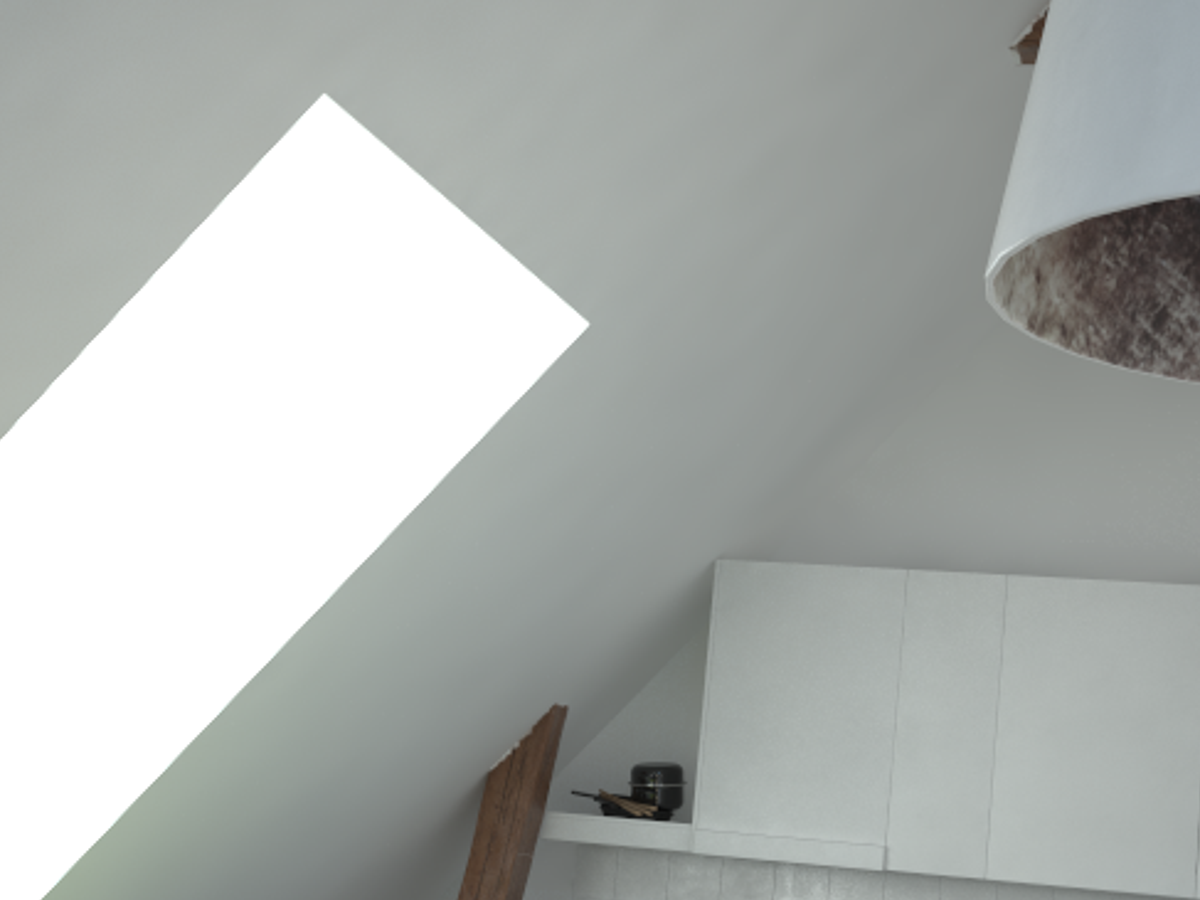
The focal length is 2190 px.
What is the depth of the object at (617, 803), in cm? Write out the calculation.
Edges: (570, 792), (671, 816)
Physical size ≈ 33.5 cm
Size in pixels = sqrt((671 - 570)^2 + (816 - 792)^2) = 104 px
Distance = focal length * physical size / size in pixels = 2190 * 33.5 / 104 = 705.4 cm
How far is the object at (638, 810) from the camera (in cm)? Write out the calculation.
Edges: (594, 800), (673, 811)
Physical size ≈ 25.6 cm
Size in pixels = sqrt((673 - 594)^2 + (811 - 800)^2) = 80 px
Distance = focal length * physical size / size in pixels = 2190 * 25.6 / 80 = 700.8 cm
